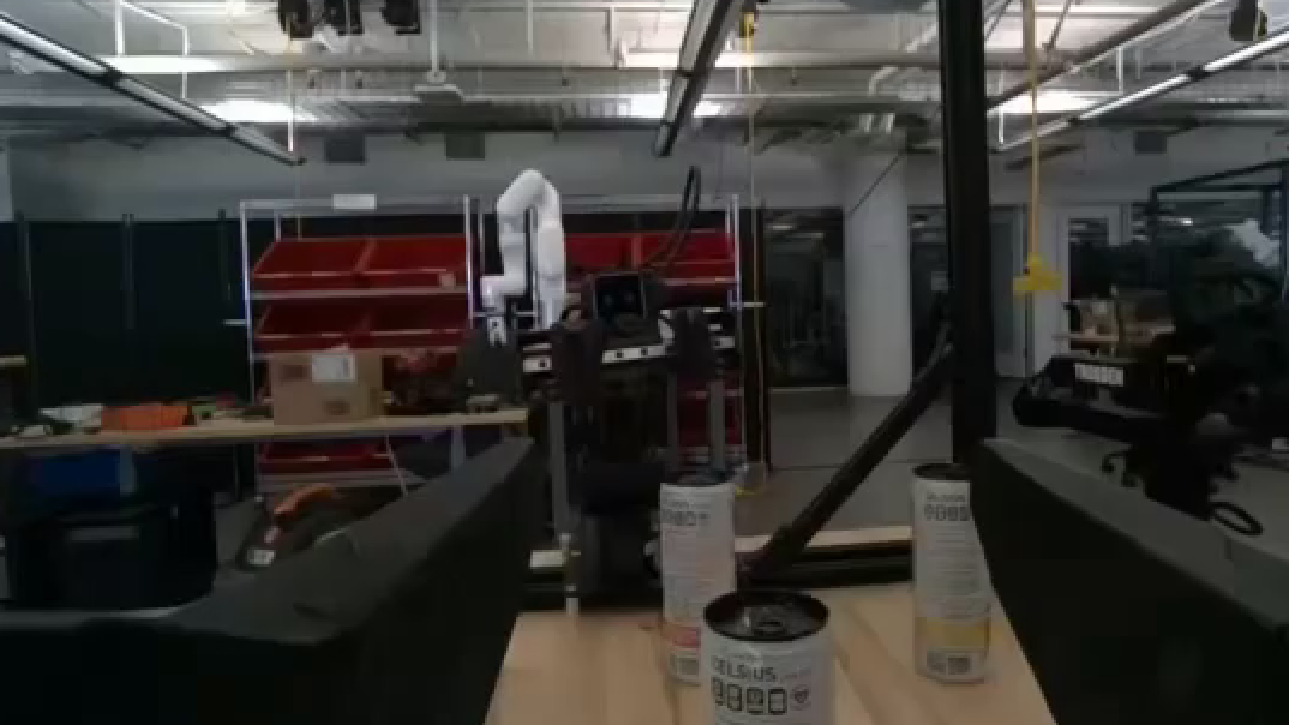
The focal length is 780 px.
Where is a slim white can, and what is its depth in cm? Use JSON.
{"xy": [954, 594], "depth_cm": 57.5}
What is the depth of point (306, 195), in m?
4.951
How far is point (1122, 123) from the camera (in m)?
5.072
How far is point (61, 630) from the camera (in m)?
0.035
